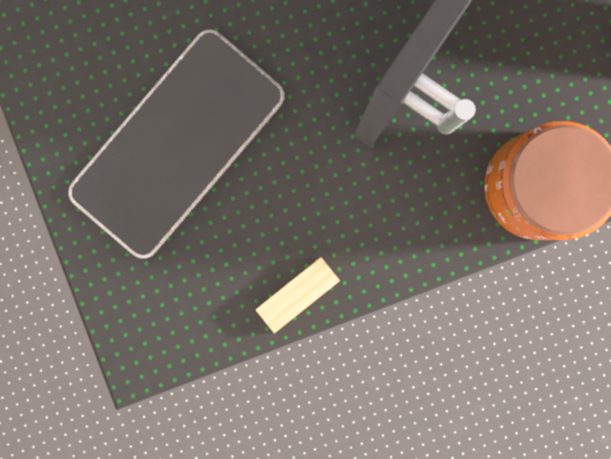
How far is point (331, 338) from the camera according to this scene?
2.274m

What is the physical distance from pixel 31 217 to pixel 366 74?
966 mm

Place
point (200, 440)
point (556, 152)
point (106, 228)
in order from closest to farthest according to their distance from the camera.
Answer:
point (556, 152)
point (106, 228)
point (200, 440)

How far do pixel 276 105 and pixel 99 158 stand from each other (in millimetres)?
124

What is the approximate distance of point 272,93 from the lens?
137.1 centimetres

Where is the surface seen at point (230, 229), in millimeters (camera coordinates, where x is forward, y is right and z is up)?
(1378, -51, 0)

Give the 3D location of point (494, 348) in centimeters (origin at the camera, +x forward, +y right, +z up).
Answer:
(227.4, 21.1, -13.3)

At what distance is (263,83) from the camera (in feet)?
4.497

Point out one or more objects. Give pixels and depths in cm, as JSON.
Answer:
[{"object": "block", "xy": [297, 295], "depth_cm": 135.9}, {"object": "phone", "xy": [176, 143], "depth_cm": 137.0}]

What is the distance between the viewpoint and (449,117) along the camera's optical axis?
3.709ft

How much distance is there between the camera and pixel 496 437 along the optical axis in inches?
89.52

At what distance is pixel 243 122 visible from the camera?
4.496 ft

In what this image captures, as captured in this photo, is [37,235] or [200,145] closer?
[200,145]

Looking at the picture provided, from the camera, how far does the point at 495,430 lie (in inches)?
89.52

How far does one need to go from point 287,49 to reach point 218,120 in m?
0.068

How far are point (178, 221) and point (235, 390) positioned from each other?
0.923 metres

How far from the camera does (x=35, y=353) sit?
2274 millimetres

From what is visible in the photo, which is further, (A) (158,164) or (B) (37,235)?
(B) (37,235)
